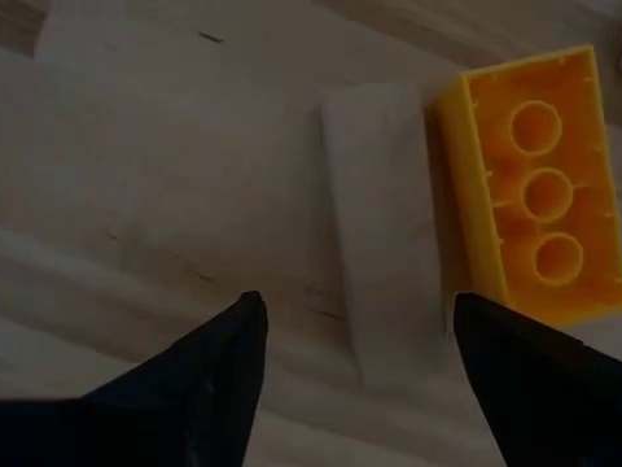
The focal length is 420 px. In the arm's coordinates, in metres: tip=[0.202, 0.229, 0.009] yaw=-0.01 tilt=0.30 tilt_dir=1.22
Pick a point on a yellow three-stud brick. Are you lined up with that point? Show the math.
Yellow three-stud brick: pixel (546, 188)
Spot straight below the gripper: (360, 304)
Error right in the picture ≈ 0.045 m
Error up in the picture ≈ 0.031 m
Picture right, in the arm's axes = (cos(yaw), sin(yaw)) = (cos(-0.01), sin(-0.01)) = (1.000, -0.010)
Picture up, in the arm's axes = (-sin(yaw), cos(yaw)) = (0.010, 1.000)
Move = error right * picture right + error up * picture up = 0.045 * (1.000, -0.010) + 0.031 * (0.010, 1.000) = (0.045, 0.031) m
New position = tip + move = (0.202, 0.229) + (0.045, 0.031) = (0.247, 0.260) m
Distance to move = sqrt(0.045^2 + 0.031^2) = 0.055 m
Lined up (within 0.02 m)? 0.055 >= 0.02, so no
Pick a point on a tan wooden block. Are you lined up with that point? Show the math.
Tan wooden block: pixel (382, 247)
Spot straight below the gripper: (360, 304)
Error right in the picture ≈ 0.007 m
Error up in the picture ≈ 0.016 m
Picture right, in the arm's axes = (cos(yaw), sin(yaw)) = (cos(-0.01), sin(-0.01)) = (1.000, -0.010)
Picture up, in the arm's axes = (-sin(yaw), cos(yaw)) = (0.010, 1.000)
Move = error right * picture right + error up * picture up = 0.007 * (1.000, -0.010) + 0.016 * (0.010, 1.000) = (0.007, 0.016) m
New position = tip + move = (0.202, 0.229) + (0.007, 0.016) = (0.209, 0.245) m
Distance to move = sqrt(0.007^2 + 0.016^2) = 0.017 m
Lined up (within 0.02 m)? 0.017 < 0.02, so yes
